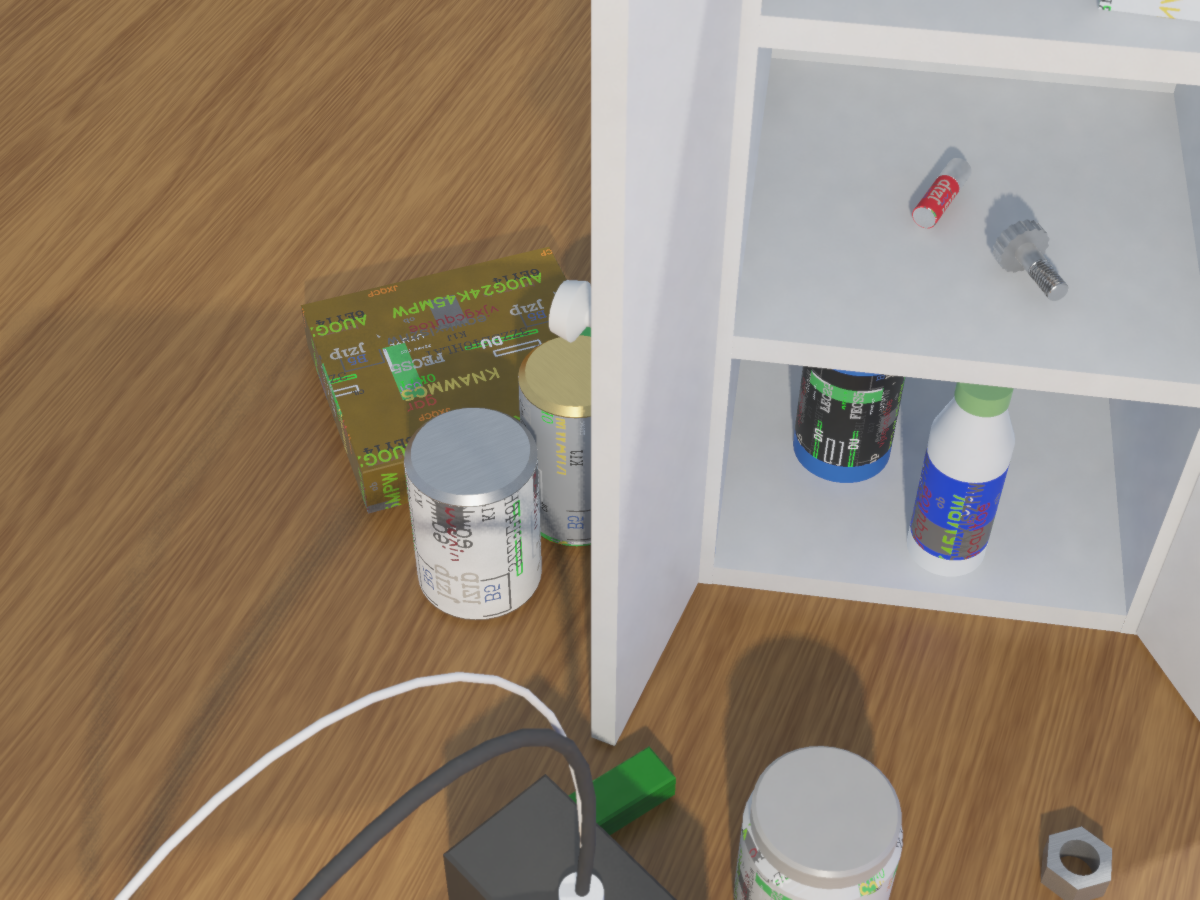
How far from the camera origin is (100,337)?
1.144 meters

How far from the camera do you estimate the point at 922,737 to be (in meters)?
0.928

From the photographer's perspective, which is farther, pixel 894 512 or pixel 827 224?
pixel 894 512

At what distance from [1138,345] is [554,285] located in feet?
1.360

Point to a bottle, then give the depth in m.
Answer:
[962, 480], 0.924 m

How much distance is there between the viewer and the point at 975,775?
0.912m

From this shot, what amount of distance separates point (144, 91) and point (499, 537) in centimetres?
61.4

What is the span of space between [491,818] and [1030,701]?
1.089 ft

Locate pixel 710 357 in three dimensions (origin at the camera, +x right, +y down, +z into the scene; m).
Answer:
(0.056, -0.047, 0.851)

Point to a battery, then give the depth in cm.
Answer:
(941, 193), 90.8 cm

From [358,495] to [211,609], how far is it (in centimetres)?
11.9

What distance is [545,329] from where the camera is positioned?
3.591 feet

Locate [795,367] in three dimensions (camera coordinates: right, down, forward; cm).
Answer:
(12.9, -5.5, 110.4)

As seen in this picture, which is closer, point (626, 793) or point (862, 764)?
point (862, 764)

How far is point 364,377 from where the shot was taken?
106.4 cm

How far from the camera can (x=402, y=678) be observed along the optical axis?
0.953 meters

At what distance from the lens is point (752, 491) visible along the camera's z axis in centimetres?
103.0

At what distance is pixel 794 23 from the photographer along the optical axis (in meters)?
0.714
